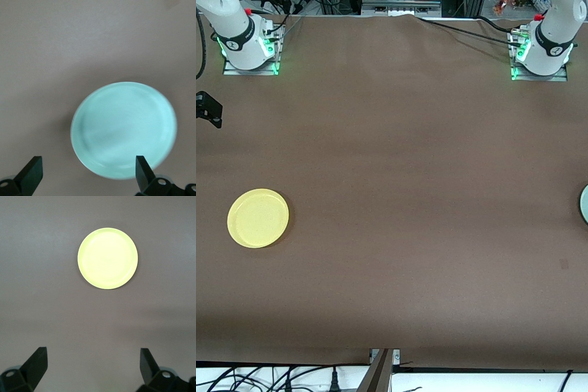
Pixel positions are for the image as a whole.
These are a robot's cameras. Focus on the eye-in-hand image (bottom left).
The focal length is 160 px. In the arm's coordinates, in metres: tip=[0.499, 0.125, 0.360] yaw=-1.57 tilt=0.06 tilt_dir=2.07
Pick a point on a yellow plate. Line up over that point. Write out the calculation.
Yellow plate: pixel (107, 258)
Spot straight below the gripper: (107, 297)
Gap right in the image ≈ 0.002 m
Gap up in the image ≈ 0.124 m
Image right, in the arm's axes = (cos(yaw), sin(yaw)) = (cos(-1.57), sin(-1.57)) = (0.001, -1.000)
Image up, in the arm's axes = (-sin(yaw), cos(yaw)) = (1.000, 0.001)
Move = gap right * image right + gap up * image up = 0.002 * (0.001, -1.000) + 0.124 * (1.000, 0.001) = (0.124, -0.002) m
Target = tip + move = (0.499, 0.125) + (0.124, -0.002) = (0.623, 0.123) m
Length of the move = sqrt(0.124^2 + (-0.002)^2) = 0.124 m
Lined up to begin with (within 0.02 m)? 0.124 >= 0.02, so no
